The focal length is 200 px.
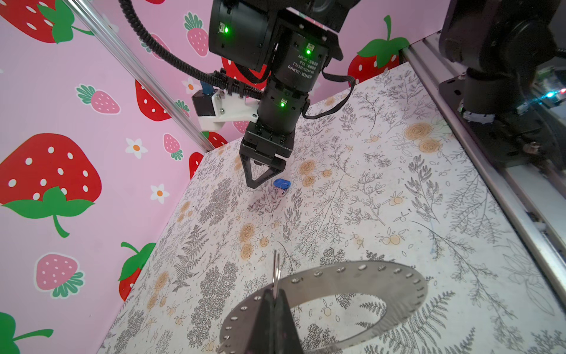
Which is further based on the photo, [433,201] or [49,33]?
[49,33]

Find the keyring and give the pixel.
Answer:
(352,285)

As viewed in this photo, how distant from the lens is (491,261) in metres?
0.199

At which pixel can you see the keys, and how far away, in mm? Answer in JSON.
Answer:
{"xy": [281, 183], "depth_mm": 427}

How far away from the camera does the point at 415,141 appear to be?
0.326 metres

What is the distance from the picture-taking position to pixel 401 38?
48.5 centimetres

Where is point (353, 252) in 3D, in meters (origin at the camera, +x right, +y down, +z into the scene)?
(0.109, 0.086, 0.273)

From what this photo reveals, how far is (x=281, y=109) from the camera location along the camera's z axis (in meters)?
0.246

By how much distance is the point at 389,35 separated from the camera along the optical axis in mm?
485

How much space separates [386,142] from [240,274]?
0.343 m

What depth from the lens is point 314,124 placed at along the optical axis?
0.512m

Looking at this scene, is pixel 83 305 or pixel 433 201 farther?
pixel 83 305

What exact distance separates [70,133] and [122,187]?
16.5 cm

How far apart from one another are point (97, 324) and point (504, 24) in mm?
831

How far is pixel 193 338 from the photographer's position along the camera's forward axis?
32.2cm

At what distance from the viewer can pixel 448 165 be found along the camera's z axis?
0.278 m

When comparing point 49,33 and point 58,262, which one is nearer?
point 58,262

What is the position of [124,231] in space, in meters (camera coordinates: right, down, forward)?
(-0.413, 0.116, 0.545)

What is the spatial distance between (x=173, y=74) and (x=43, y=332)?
68.3 cm
